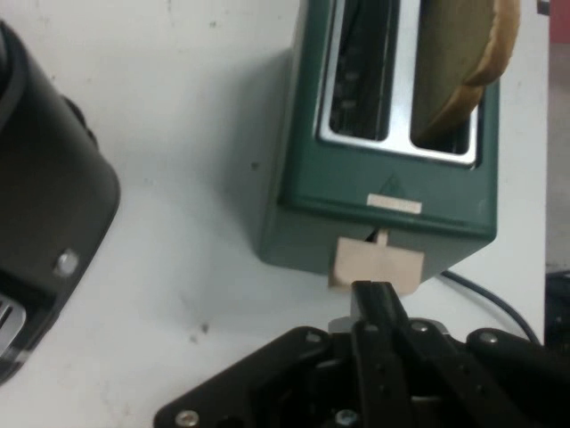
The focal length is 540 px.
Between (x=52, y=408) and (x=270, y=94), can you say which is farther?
(x=270, y=94)

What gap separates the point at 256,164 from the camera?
1.562 ft

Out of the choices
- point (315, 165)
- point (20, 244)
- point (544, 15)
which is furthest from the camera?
point (544, 15)

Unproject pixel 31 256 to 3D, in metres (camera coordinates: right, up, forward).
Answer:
(-0.161, -0.027, 0.344)

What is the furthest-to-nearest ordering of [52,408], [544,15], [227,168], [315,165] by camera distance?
[544,15] > [227,168] > [52,408] > [315,165]

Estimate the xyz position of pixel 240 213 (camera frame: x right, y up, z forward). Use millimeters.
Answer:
(-38, 0, 462)

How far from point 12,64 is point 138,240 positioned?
20.8cm

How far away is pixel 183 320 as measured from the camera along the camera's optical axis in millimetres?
431

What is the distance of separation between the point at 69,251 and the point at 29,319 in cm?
6.1

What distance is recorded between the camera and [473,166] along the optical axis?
0.317 meters

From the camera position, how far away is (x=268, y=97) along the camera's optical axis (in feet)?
1.634

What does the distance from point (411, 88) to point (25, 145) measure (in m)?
0.218

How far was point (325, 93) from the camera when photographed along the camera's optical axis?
1.043 ft

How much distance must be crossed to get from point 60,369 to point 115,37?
0.965ft

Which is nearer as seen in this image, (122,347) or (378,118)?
(378,118)

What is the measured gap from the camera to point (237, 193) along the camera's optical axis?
0.468m

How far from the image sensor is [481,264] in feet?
1.545

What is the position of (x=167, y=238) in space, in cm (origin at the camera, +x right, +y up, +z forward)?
(-9.8, -2.1, 44.9)

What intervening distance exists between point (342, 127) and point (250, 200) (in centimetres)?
10.4

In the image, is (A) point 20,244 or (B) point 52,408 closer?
(A) point 20,244

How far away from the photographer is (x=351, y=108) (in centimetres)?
42.2

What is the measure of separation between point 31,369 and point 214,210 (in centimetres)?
18.4

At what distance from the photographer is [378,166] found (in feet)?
1.004
